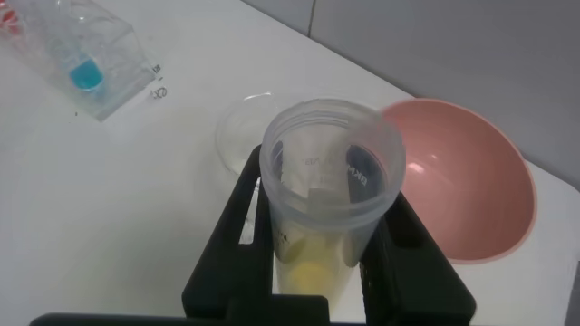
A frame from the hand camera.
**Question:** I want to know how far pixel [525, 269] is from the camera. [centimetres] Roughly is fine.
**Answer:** Maybe 29 cm.

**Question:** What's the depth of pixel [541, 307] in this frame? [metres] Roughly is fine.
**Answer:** That's 0.27 m.

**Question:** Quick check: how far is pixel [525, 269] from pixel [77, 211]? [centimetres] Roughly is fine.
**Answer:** Somewhere around 44 cm.

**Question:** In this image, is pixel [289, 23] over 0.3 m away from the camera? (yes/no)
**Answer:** yes

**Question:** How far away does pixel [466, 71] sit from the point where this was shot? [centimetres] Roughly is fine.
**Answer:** 31 cm from the camera.

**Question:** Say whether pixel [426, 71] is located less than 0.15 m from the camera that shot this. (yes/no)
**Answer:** no

